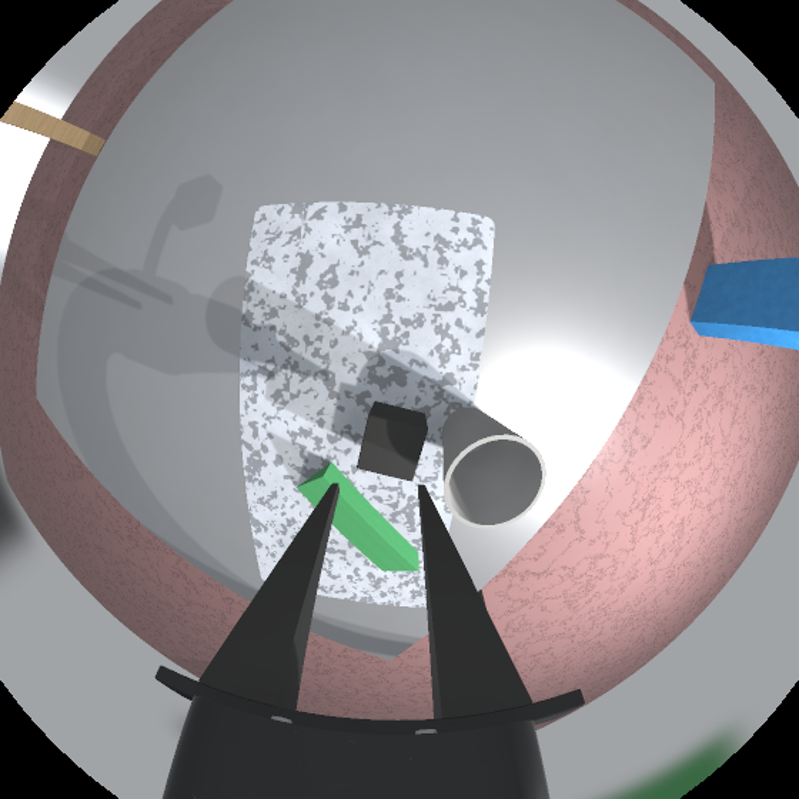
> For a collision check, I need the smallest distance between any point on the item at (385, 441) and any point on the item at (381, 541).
0.04 metres
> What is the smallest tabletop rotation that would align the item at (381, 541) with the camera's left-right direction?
52 deg
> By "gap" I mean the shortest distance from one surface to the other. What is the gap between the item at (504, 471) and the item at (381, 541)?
0.10 metres
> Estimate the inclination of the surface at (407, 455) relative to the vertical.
90 deg
